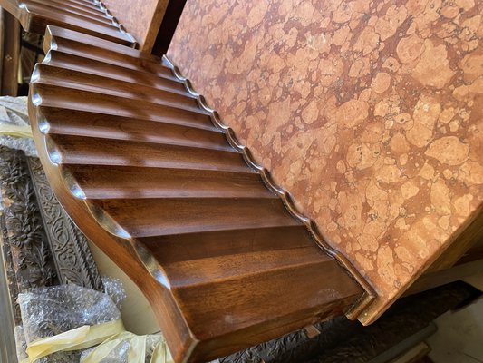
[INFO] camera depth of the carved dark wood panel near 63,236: 118.4 centimeters
